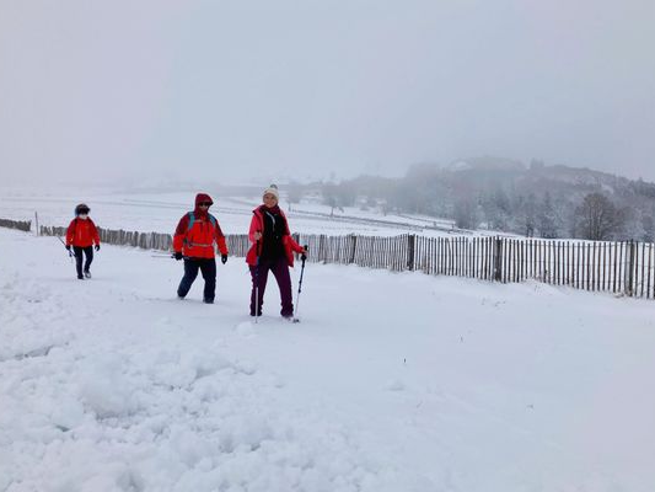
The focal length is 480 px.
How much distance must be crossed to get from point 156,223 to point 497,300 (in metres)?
60.4

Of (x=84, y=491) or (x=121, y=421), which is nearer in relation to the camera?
(x=84, y=491)

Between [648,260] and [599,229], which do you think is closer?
[648,260]

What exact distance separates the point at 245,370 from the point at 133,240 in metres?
34.1

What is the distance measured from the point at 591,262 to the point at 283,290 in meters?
9.91

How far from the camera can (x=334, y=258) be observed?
22123 millimetres

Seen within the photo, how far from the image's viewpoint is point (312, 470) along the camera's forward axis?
2.67 metres

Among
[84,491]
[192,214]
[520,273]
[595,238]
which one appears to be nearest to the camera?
[84,491]

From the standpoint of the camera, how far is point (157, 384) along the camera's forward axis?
370 centimetres

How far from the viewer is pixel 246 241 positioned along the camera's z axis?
95.0 ft

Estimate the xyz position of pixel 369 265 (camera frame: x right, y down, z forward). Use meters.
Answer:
(1.72, 0.79, 19.81)

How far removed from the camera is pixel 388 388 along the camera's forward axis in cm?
427

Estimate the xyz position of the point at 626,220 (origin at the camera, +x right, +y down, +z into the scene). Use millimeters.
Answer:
(45954, -3870, 73672)

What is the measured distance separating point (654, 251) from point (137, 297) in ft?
38.5

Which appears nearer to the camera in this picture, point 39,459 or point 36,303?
point 39,459

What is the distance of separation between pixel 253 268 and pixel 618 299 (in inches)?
368

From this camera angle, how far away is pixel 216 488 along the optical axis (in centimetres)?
245

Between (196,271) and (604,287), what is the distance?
1016 cm

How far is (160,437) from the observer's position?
291 centimetres

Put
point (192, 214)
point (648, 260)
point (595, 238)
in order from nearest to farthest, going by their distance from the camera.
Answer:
point (192, 214), point (648, 260), point (595, 238)

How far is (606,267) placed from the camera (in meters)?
13.2

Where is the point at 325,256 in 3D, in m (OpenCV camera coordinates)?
(-0.12, 0.49, 22.72)

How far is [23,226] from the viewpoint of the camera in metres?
47.8
